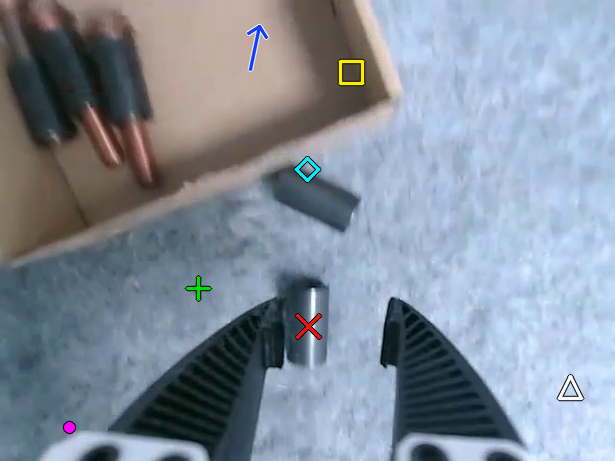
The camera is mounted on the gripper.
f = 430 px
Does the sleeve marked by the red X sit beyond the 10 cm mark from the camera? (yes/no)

yes

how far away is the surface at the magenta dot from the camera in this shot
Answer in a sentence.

The surface at the magenta dot sits about 21.1 cm away.

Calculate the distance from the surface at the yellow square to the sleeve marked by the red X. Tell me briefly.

10.9 cm or so.

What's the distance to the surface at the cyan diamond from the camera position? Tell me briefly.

19.1 cm from the camera.

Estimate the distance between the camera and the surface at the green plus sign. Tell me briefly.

Somewhere near 20.0 cm.

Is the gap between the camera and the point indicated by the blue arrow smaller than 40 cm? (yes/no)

yes

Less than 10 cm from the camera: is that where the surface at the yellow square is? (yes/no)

no

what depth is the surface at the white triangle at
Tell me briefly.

About 18.8 cm.

